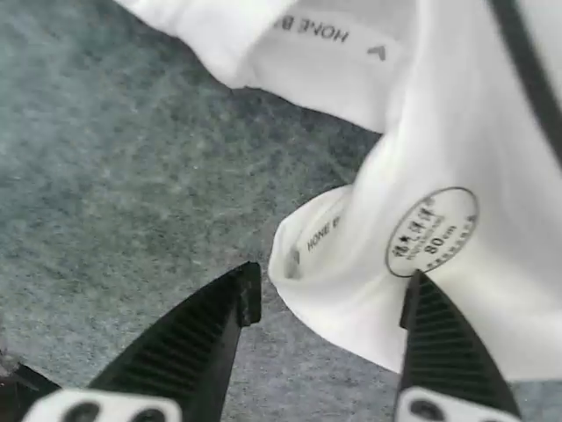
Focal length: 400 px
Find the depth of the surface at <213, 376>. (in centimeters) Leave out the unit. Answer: 9.1
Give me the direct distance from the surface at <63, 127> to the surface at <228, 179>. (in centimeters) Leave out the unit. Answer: 6.1
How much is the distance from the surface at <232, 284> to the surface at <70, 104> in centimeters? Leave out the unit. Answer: 8.4
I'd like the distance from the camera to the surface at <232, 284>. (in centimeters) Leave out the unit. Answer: 12.2
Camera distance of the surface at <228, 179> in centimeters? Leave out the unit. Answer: 15.0
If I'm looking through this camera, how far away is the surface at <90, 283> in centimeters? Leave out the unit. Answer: 18.5
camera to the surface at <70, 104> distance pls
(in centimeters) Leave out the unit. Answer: 13.8
